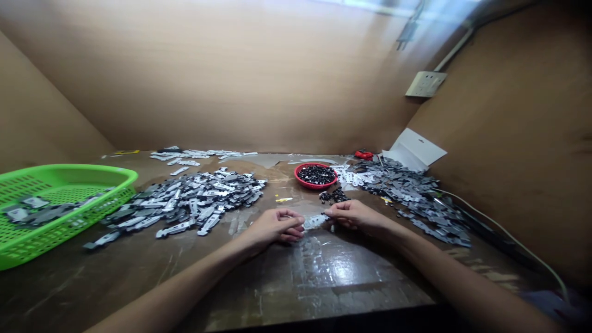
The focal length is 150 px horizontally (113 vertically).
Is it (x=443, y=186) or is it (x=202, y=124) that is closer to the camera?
(x=443, y=186)

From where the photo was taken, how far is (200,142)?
0.614 meters

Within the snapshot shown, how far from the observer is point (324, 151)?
69.3 centimetres

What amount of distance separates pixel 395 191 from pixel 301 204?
31.8cm

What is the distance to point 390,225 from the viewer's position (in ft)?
0.886

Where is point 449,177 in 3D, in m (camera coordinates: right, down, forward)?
(0.482, 0.049, 0.466)

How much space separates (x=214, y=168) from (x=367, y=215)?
20.40 inches

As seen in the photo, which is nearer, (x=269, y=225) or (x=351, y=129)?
(x=269, y=225)

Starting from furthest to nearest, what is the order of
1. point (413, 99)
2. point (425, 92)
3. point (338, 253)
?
point (413, 99), point (425, 92), point (338, 253)

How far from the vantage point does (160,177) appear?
1.510 ft

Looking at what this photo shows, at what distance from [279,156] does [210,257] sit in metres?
0.498

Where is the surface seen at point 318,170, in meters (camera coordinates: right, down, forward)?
(0.069, 0.023, 0.507)

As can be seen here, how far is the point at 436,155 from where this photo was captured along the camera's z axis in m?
0.500

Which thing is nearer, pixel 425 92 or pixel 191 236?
pixel 191 236

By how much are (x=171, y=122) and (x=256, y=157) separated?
36.9 centimetres

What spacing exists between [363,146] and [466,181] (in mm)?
372

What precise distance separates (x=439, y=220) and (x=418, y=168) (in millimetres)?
280

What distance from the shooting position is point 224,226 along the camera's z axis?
1.068ft

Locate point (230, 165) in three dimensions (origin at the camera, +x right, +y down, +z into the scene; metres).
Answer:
(-0.260, 0.002, 0.550)

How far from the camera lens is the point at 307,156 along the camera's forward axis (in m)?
0.677

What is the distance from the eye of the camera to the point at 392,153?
669 millimetres

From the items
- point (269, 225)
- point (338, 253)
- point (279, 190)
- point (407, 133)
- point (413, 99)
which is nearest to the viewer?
point (269, 225)

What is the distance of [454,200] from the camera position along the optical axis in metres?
0.441
